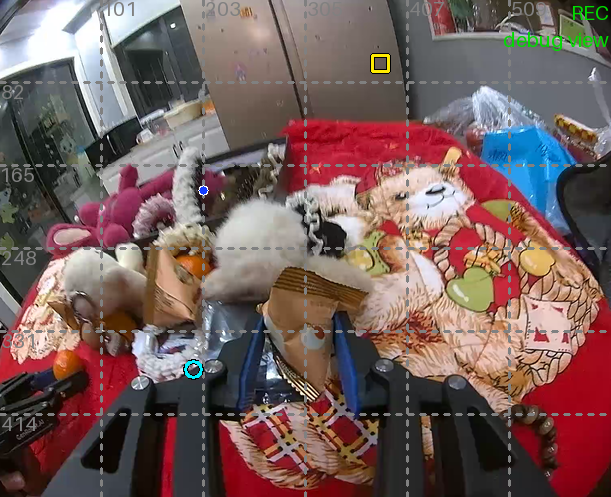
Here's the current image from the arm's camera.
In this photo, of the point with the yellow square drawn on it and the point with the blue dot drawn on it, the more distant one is the point with the yellow square drawn on it.
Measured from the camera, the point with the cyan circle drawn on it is 0.073 m away.
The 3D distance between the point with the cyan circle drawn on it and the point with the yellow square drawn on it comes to 1.236 m.
